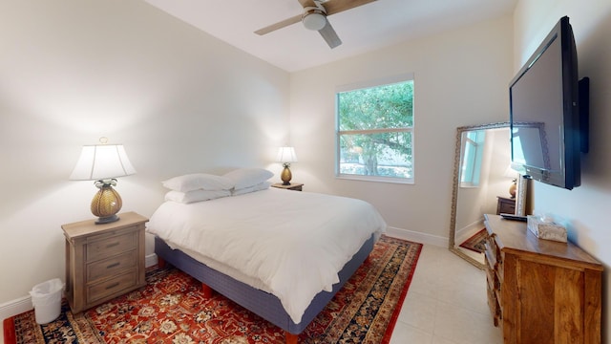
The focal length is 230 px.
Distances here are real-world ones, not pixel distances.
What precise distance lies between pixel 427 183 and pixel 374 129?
1.13 meters

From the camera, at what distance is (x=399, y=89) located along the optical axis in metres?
3.36

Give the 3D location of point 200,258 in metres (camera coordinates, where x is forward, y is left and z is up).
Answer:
(1.86, 0.86, -0.71)

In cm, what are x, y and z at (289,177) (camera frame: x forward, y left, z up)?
(399, 28, -9)

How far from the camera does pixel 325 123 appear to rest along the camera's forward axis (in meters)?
4.00

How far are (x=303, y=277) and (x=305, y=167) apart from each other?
3.04 metres

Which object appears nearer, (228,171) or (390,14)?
(390,14)

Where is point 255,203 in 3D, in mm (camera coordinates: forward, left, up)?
(2461, 542, -336)

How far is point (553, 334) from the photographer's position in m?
1.10

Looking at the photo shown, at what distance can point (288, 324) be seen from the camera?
1401 mm

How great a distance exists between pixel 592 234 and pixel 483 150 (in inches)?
69.7

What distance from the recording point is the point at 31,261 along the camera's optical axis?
6.04 feet

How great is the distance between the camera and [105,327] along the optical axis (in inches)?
63.9

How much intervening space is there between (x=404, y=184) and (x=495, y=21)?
7.12 feet

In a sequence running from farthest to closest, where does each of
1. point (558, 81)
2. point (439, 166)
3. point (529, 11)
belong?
point (439, 166) > point (529, 11) > point (558, 81)

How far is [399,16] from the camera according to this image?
2578mm

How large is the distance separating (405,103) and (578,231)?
249 centimetres

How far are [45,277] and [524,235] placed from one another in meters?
3.57

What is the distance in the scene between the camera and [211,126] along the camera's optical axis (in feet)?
10.2

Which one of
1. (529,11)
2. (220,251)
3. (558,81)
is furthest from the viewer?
(529,11)

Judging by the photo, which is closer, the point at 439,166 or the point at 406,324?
the point at 406,324

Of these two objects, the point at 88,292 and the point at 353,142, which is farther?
the point at 353,142

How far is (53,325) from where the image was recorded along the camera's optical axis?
5.39 feet
